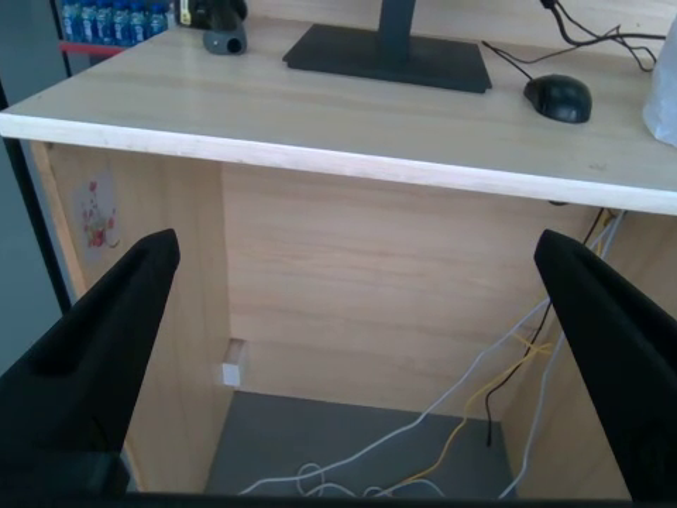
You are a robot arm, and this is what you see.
range to the point at (648, 326) (cm): 9.5
more remote of the point at (82, 322) and the point at (339, 72): point at (339, 72)
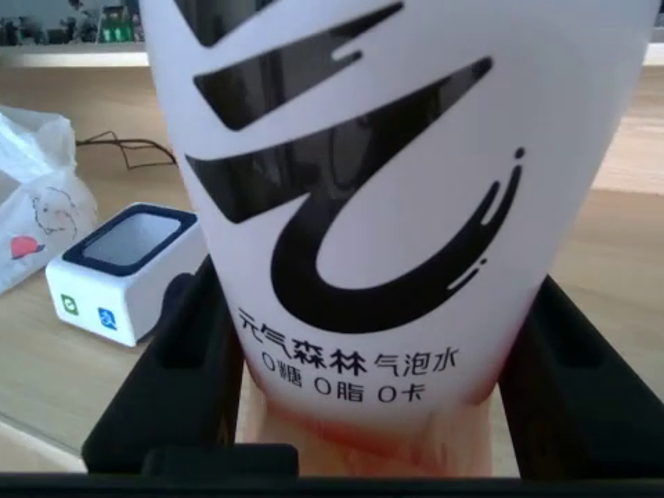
range to the point at (299, 354) (cm): 7.6
more remote of the point at (305, 329) and the point at (115, 90): point at (115, 90)
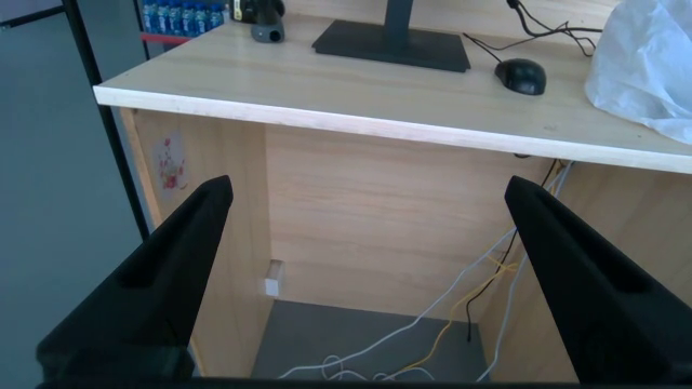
range to the point at (285, 188) (cm): 97.2
more remote of the point at (253, 336) and the point at (49, 138): point at (49, 138)
